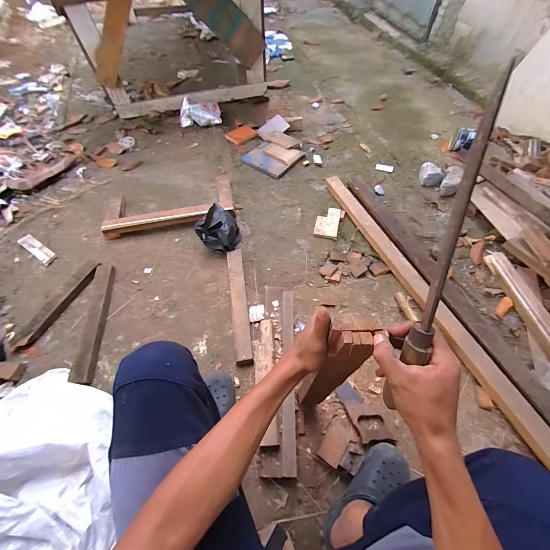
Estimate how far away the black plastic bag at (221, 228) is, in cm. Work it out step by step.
Edges: (200, 218), (235, 248)
Physical size ≈ 19.4 cm
Size in the image = √((235 − 200)² + (248 − 218)²) = 46 px
Focal length ≈ 260 px
Depth = focal length × physical size / size in the image = 260 × 19.4 / 46 = 109.7 cm
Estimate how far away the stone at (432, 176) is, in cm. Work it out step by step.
Edges: (418, 174), (444, 174)
Physical size ≈ 12.9 cm
Size in the image = 444 − 418 = 26 px
Depth = focal length × physical size / size in the image = 260 × 12.9 / 26 = 129.0 cm
